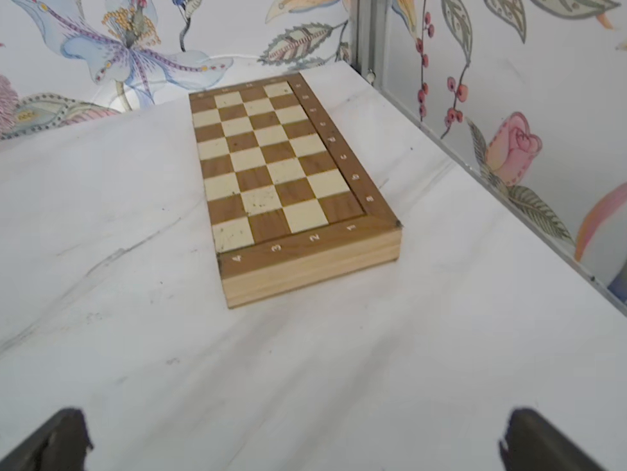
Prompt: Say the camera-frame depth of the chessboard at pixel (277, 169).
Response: ~0.343 metres

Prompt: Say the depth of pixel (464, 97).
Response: ~0.446 metres

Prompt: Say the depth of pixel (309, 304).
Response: ~0.289 metres

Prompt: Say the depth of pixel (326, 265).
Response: ~0.288 metres

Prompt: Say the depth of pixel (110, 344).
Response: ~0.275 metres

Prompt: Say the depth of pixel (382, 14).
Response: ~0.530 metres

